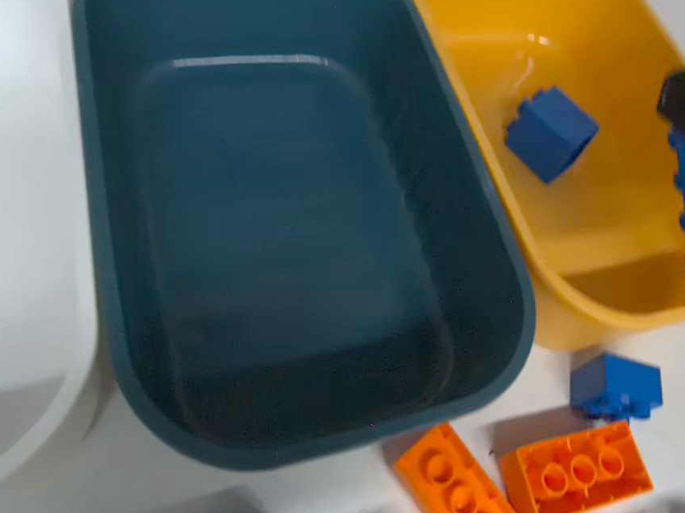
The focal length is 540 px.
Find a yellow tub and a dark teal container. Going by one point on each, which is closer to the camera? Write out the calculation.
Yellow tub: pixel (533, 10), depth ≈ 37.9 cm
Dark teal container: pixel (314, 284), depth ≈ 27.5 cm
Depths: 27.5 < 37.9
Answer: dark teal container
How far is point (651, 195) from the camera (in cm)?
35.5
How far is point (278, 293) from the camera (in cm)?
26.8
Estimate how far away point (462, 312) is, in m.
0.270
